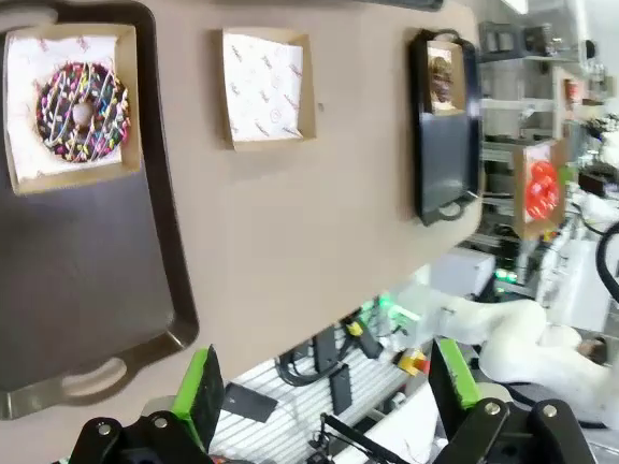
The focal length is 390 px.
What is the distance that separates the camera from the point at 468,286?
2.267 meters

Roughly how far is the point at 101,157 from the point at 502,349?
2.765ft

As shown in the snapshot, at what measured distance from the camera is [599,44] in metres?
2.781

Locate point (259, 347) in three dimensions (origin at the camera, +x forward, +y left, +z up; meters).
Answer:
(0.548, 0.073, -0.168)

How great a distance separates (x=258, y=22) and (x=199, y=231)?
0.272 m

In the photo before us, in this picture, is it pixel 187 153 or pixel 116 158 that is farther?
pixel 187 153

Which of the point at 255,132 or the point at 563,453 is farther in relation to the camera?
the point at 255,132

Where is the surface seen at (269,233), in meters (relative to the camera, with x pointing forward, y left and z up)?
(0.521, 0.054, -0.002)

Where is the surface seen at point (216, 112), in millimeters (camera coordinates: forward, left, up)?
(432, 109, 140)

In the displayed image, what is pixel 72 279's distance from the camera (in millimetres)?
350

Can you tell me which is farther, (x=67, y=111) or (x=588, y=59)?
(x=588, y=59)

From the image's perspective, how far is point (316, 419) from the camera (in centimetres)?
92.3

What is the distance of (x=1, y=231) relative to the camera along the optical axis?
0.291 metres

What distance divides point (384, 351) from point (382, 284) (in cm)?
39.2

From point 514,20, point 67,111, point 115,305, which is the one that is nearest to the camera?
point 67,111

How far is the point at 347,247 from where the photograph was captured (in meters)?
0.635

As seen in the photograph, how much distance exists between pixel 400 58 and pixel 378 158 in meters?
0.193

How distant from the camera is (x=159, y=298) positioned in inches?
16.76

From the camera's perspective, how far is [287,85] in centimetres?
49.2

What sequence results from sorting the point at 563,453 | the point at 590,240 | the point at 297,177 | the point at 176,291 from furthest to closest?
the point at 590,240 > the point at 297,177 > the point at 176,291 > the point at 563,453

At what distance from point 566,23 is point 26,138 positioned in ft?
12.550

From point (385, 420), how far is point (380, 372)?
0.171 meters

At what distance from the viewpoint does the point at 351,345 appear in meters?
0.951
